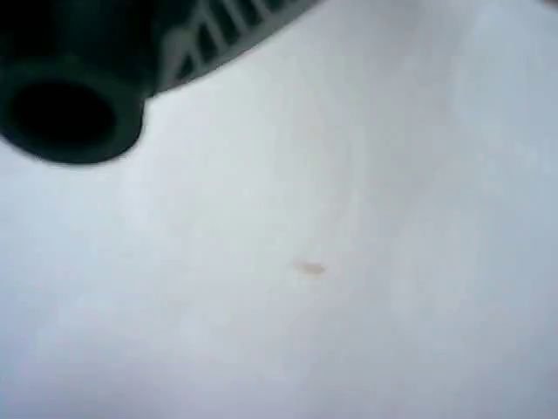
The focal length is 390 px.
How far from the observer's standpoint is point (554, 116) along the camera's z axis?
7.90 inches

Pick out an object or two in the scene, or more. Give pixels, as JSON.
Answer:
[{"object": "black tubular sleeve", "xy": [71, 97]}]
